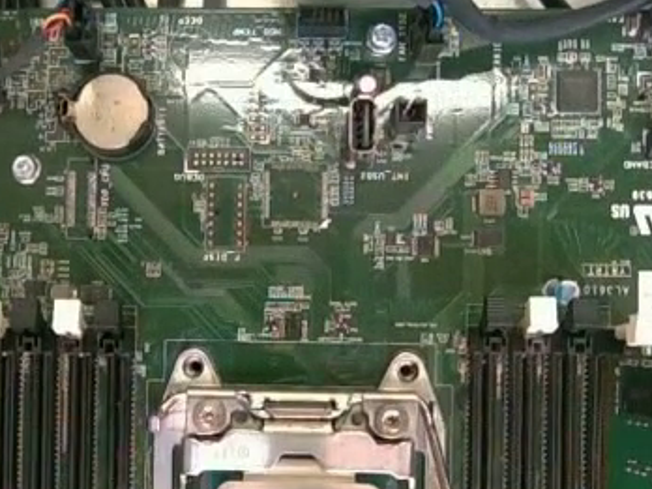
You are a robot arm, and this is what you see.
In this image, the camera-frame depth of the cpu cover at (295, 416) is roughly 7.3 in.
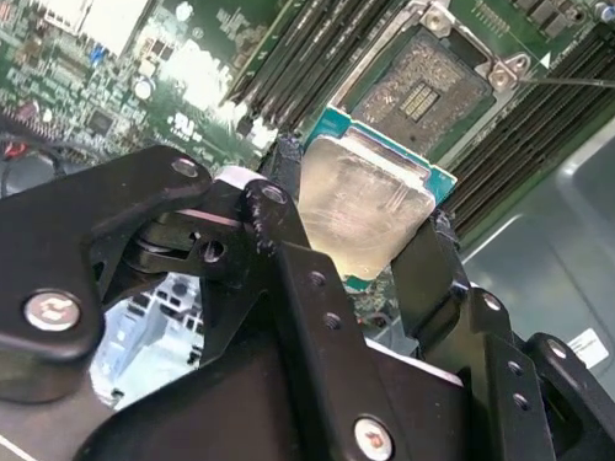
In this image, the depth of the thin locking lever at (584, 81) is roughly 9.6 in.
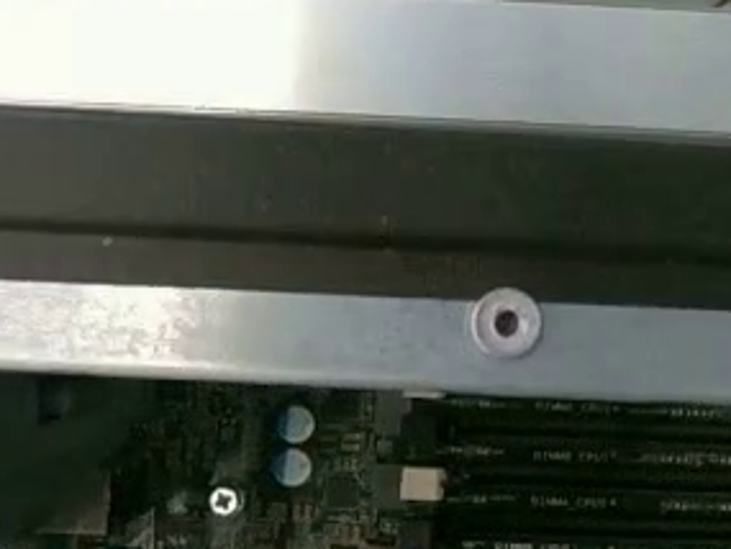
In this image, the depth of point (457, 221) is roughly 2.8 in.
